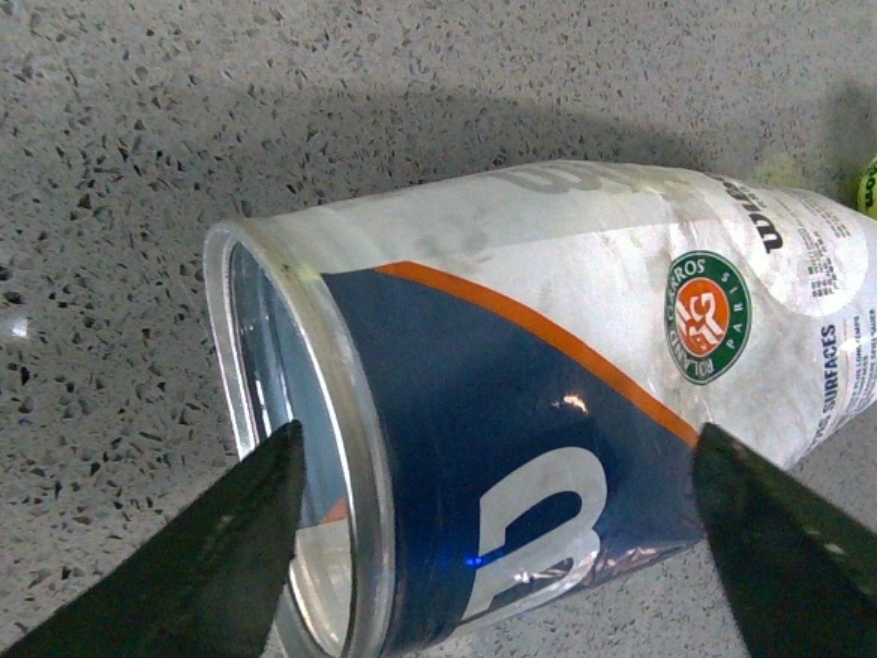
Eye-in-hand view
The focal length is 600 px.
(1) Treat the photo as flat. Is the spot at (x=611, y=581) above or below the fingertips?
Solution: below
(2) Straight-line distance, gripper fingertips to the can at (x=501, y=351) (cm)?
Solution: 2 centimetres
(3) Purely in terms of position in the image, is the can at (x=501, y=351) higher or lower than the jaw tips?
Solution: higher
